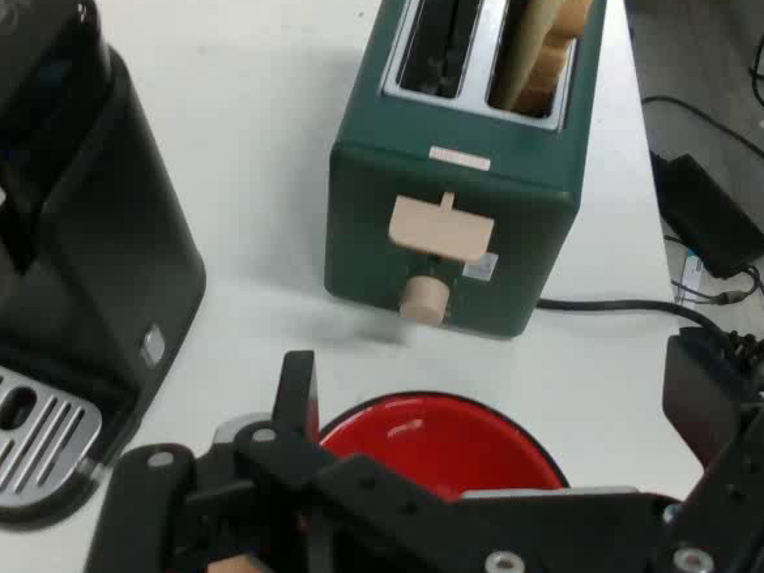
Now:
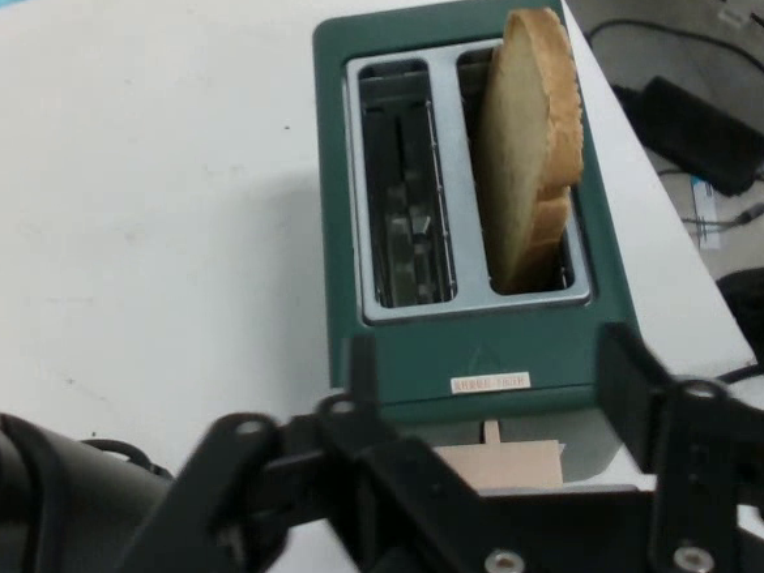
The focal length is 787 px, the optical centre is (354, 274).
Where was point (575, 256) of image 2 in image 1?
[557, 100]
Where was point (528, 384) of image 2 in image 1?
[486, 168]
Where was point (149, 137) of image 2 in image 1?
out of view
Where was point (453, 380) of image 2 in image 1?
[433, 147]
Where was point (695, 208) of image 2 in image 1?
[682, 274]
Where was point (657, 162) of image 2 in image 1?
[662, 226]
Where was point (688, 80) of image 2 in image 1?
[715, 168]
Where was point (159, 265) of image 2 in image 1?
[218, 78]
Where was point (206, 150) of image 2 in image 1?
[288, 9]
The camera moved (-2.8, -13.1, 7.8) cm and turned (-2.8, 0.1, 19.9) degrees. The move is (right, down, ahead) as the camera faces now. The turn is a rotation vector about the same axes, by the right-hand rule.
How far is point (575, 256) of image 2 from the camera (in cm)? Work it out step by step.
Match in image 1: (557, 100)
Lens distortion: small
Without the rotation = (557, 100) rotated by (2.8, -0.1, -19.9) degrees = (479, 0)
Parallax in y = 0 - 256 = -256 px
Pixels from centre = 0 - 274 = -274 px
Depth = (focal length * move down - pixels from centre * move ahead) / parallax = (787 * (-13.1) - (-274) * 7.8) / (-256) = (-10309.7 - (-2137.2)) / (-256) = -8172.5 / (-256) = 31.9 cm
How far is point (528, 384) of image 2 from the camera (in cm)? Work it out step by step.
Match in image 1: (486, 168)
Lens distortion: small
Without the rotation = (486, 168) rotated by (2.8, -0.1, -19.9) degrees = (435, 90)
Parallax in y = 90 - 384 = -294 px
Pixels from centre = 90 - 274 = -184 px
Depth = (focal length * move down - pixels from centre * move ahead) / parallax = (787 * (-13.1) - (-184) * 7.8) / (-294) = (-10309.7 - (-1435.2)) / (-294) = -8874.5 / (-294) = 30.2 cm
